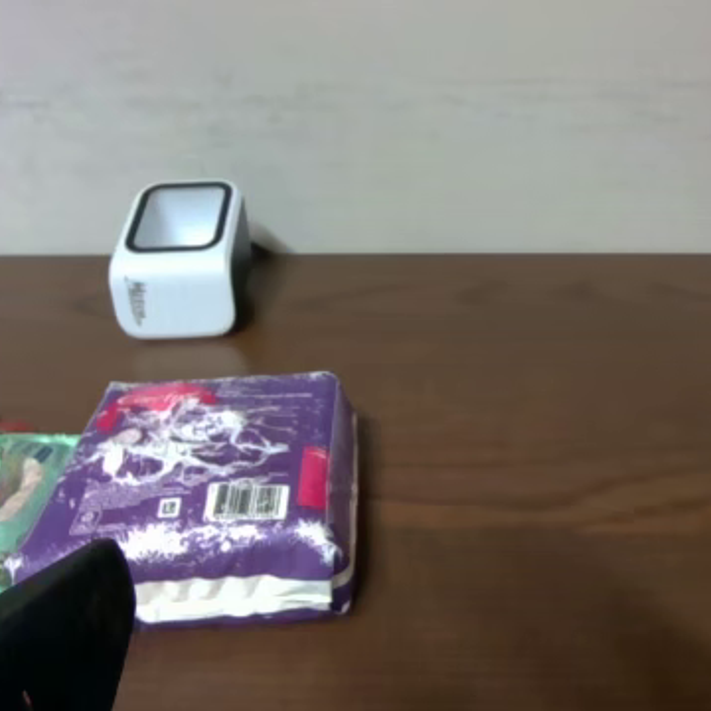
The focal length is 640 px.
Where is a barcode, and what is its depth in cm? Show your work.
Pixel: (239, 502)
Edges: (208, 501), (287, 501)
Span in pixels = 287 − 208 = 79 px
True span ≈ 3.1 cm
Depth = focal length × true span ÷ span in pixels = 640 × 3.1 ÷ 79 = 25.1 cm
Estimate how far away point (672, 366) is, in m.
0.437
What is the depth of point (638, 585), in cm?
28.5
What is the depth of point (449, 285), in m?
0.552
